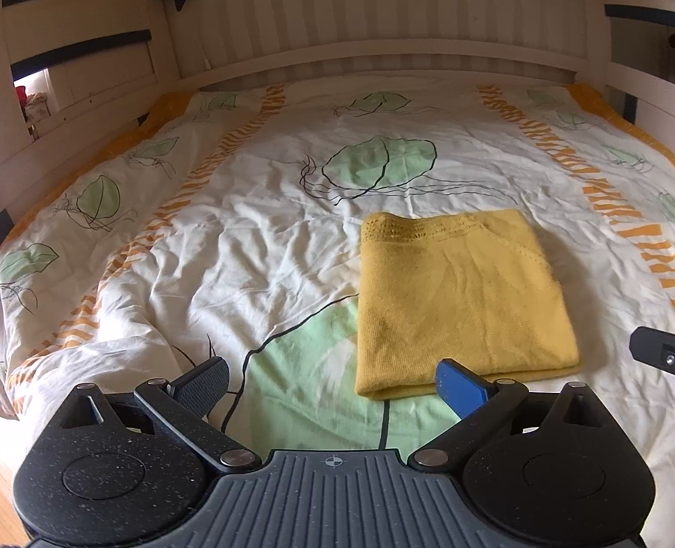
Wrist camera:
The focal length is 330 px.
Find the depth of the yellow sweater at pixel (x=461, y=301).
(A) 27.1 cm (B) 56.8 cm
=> (A)
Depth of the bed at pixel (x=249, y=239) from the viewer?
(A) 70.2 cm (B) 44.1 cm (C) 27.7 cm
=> (B)
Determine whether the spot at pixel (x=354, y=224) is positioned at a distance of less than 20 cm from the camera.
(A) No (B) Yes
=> (A)
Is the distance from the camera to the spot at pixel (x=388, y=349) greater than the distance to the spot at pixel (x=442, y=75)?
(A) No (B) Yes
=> (A)
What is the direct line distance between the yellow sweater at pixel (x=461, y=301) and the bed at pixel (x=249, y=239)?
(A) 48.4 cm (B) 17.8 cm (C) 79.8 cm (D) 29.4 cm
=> (D)
